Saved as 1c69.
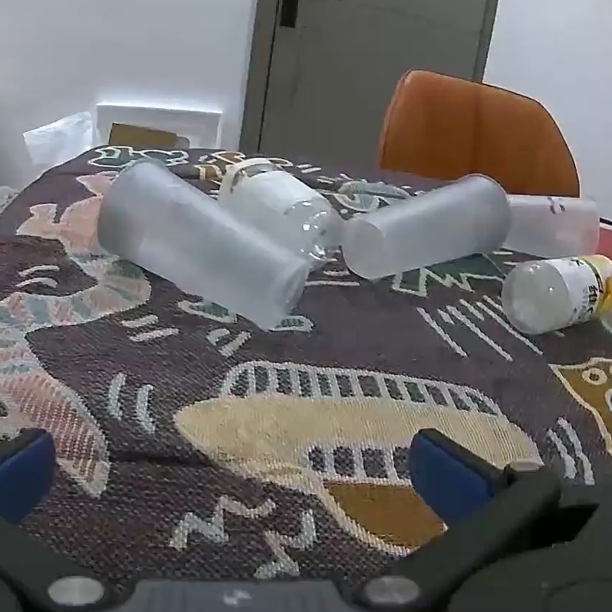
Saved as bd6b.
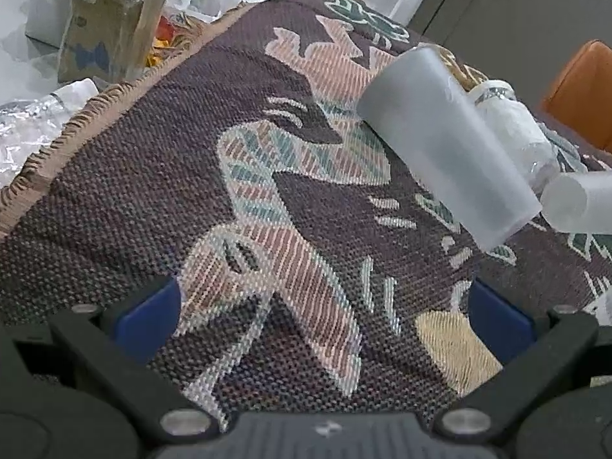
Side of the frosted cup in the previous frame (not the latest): left.
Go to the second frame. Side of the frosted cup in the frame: right.
